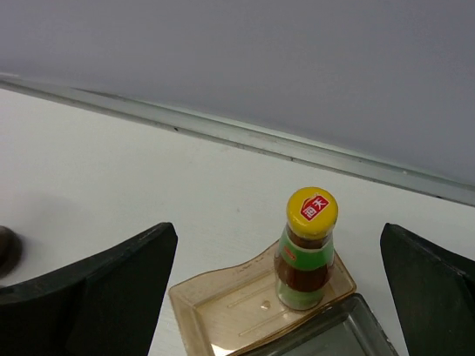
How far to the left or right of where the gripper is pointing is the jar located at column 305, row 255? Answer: The TCP must translate sideways to align with the jar located at column 305, row 255, by 0.8 inches to the right.
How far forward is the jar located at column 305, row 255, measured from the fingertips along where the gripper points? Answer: Along where the gripper points, the separation between its tips and the jar located at column 305, row 255 is 1.5 inches.
